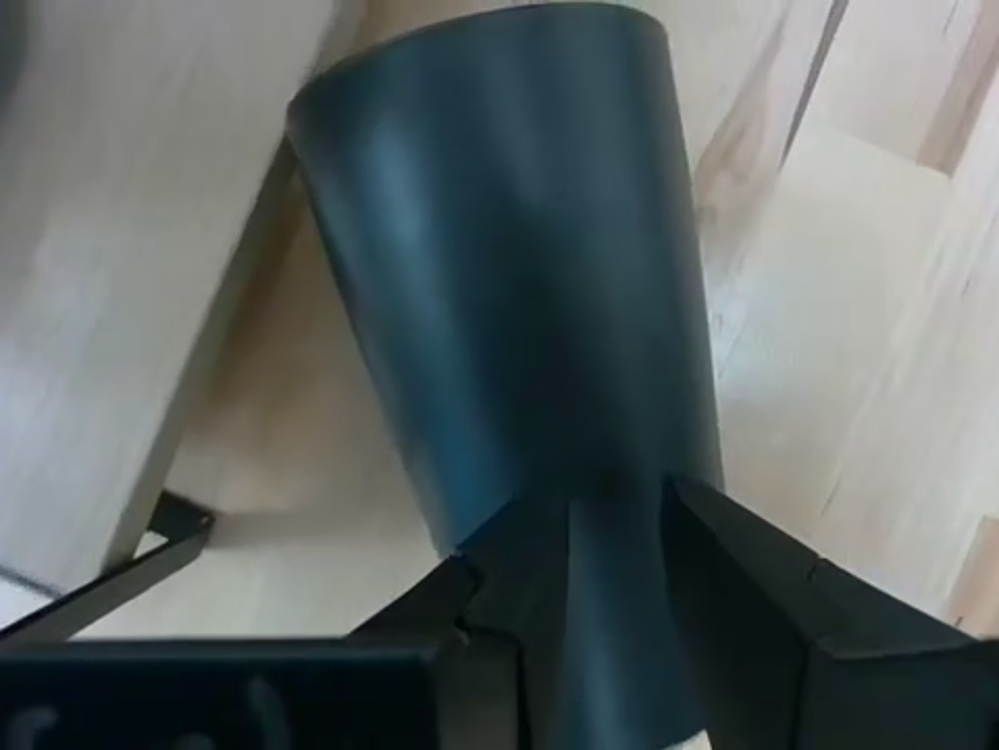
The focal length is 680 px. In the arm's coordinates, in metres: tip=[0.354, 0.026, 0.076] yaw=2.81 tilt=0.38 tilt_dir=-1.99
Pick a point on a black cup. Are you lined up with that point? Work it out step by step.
Black cup: at (510, 271)
Spot straight below the gripper: (617, 499)
Offset right in the image ≈ -0.017 m
Offset up in the image ≈ 0.035 m
Image right, in the arm's axes = (cos(yaw), sin(yaw)) = (cos(2.81), sin(2.81)) = (-0.946, 0.326)
Image up, in the arm's axes = (-sin(yaw), cos(yaw)) = (-0.326, -0.946)
Move = offset right × image right + offset up × image up = -0.017 × (-0.946, 0.326) + 0.035 × (-0.326, -0.946) = (0.005, -0.039) m
Goal = tip + move = (0.354, 0.026) + (0.005, -0.039) = (0.359, -0.013) m
Distance to move = √(0.005² + (-0.039)²) = 0.039 m
Lined up (within 0.02 m)? 0.039 ≥ 0.02, so no
